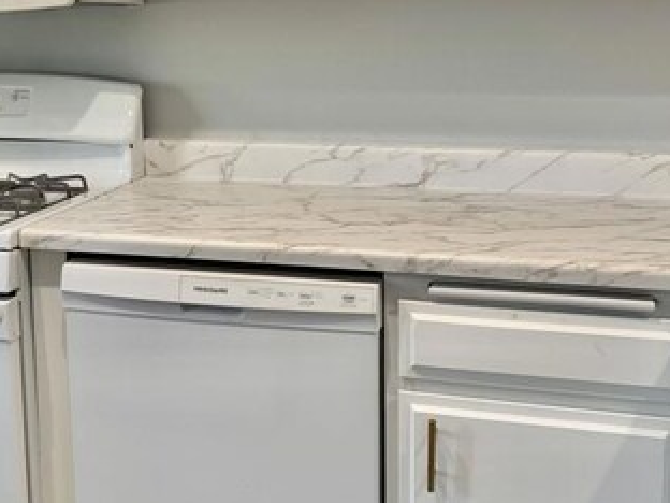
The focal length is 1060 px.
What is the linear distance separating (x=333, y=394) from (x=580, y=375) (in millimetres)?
446

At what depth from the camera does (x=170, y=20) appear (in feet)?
8.46

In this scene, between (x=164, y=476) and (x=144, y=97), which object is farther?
(x=144, y=97)

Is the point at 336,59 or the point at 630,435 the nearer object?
the point at 630,435

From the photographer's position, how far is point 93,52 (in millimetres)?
2649

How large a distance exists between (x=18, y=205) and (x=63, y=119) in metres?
0.39

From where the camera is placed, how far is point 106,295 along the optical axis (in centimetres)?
205

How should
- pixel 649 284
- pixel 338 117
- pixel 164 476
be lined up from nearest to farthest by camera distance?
pixel 649 284 < pixel 164 476 < pixel 338 117

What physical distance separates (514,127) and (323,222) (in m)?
0.57

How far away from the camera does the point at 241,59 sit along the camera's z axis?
101 inches

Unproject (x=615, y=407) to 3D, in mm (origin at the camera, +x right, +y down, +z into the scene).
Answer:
(480, 265, 1879)

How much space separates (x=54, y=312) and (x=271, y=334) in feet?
1.54

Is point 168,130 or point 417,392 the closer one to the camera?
point 417,392

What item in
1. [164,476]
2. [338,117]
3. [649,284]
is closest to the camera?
[649,284]

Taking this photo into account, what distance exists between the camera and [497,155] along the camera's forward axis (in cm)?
244

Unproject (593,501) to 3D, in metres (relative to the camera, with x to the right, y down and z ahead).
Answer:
(0.45, 0.43, 1.91)

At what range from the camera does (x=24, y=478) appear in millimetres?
2181

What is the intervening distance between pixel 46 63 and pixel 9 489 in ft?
3.62

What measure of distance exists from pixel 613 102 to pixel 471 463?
900mm

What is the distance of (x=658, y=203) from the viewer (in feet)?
7.68

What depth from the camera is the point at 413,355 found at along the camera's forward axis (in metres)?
1.95

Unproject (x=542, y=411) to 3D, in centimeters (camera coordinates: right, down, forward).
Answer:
(36, 28, 191)

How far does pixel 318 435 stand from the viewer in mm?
2022
